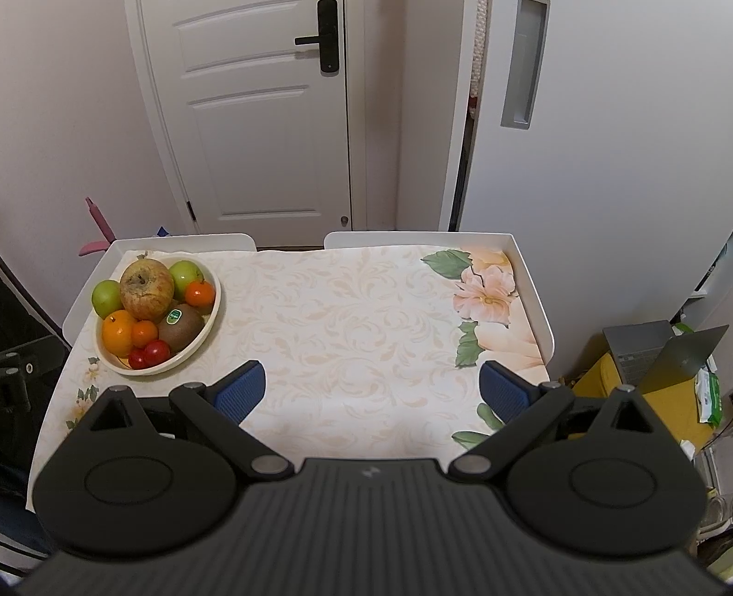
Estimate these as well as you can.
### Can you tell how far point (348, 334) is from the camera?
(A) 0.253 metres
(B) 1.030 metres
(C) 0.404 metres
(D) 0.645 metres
C

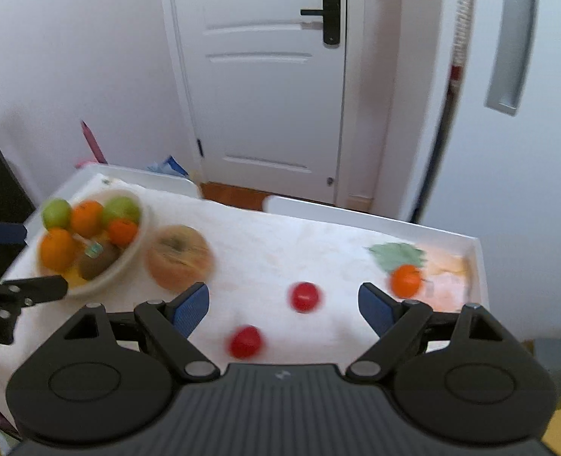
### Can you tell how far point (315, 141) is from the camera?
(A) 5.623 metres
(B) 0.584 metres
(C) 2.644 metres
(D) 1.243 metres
D

